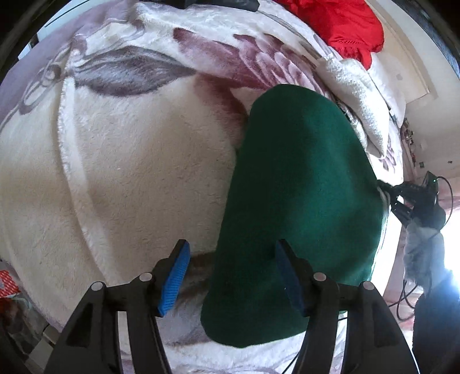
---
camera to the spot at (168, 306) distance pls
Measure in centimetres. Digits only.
6.8

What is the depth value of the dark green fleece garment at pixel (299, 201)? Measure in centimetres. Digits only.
13.6

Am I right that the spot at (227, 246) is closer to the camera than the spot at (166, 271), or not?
No

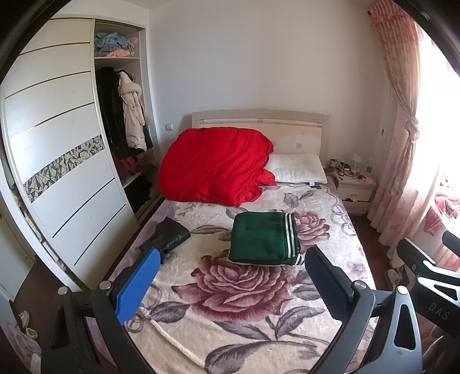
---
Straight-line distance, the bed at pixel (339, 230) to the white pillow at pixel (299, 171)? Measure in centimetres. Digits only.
49.6

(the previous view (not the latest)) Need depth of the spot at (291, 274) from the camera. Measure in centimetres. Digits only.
8.5

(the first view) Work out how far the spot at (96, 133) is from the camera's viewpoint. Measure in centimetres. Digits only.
14.0

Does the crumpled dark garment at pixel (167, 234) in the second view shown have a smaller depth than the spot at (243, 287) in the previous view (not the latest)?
No

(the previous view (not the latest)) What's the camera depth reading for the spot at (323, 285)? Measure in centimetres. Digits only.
6.7

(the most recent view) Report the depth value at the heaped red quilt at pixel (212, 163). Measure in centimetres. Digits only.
95.6

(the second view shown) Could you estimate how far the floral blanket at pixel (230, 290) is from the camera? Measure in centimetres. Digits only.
50.0

